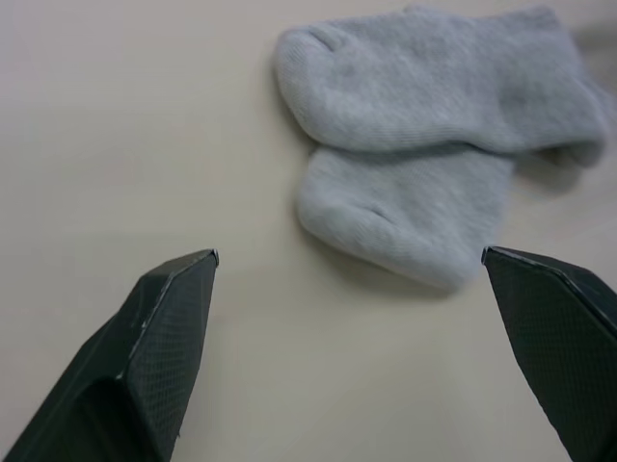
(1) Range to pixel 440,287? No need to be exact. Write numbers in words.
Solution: one hundred thirty-six millimetres
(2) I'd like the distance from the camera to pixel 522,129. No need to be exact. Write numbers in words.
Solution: one hundred sixty-five millimetres
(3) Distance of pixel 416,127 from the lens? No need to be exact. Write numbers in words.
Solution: one hundred forty-nine millimetres
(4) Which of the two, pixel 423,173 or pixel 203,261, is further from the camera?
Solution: pixel 423,173
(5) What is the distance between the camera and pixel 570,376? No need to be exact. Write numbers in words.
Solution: sixty-seven millimetres
